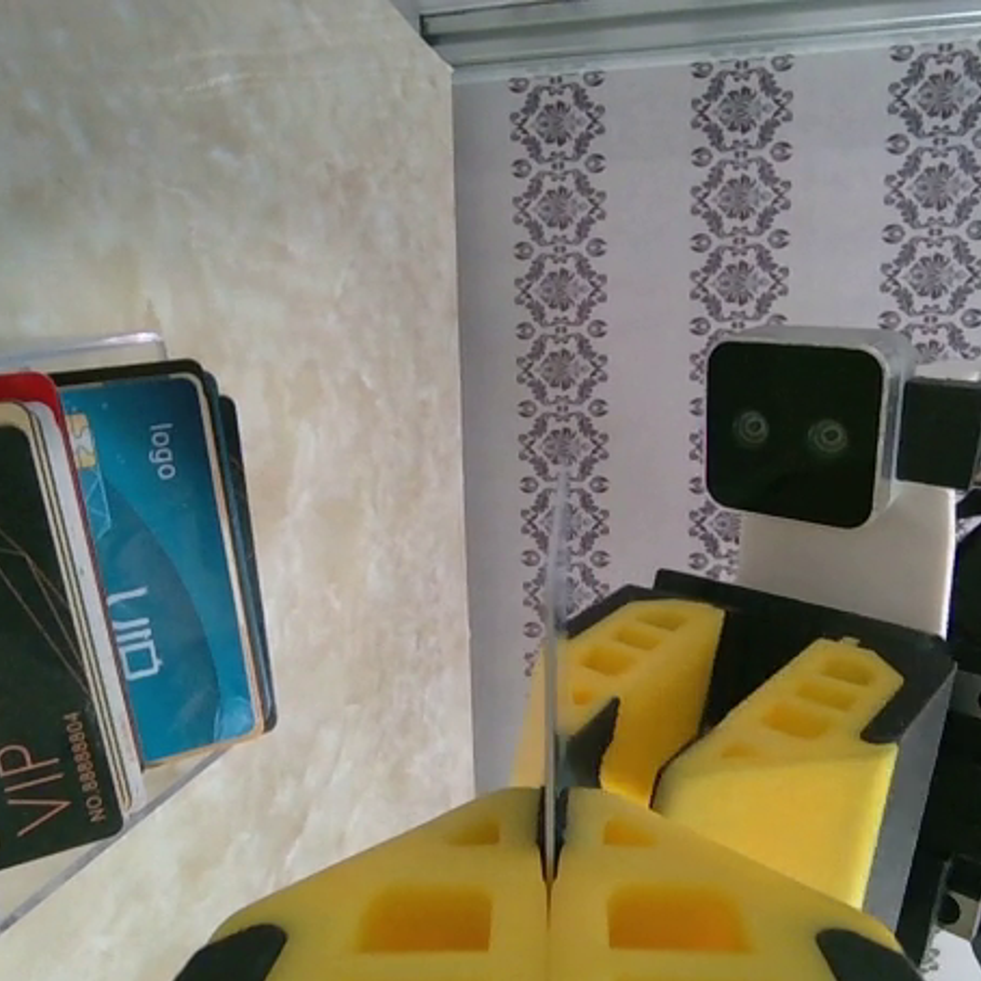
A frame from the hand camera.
<question>Is the blue credit card near (141, 433) on the gripper's line, within 5 centimeters? (Y/N)</question>
<answer>N.</answer>
<question>Along the gripper's forward direction, how far do the fingertips have left to the blue credit card near (141, 433)?</question>
<answer>9.5 centimeters.</answer>
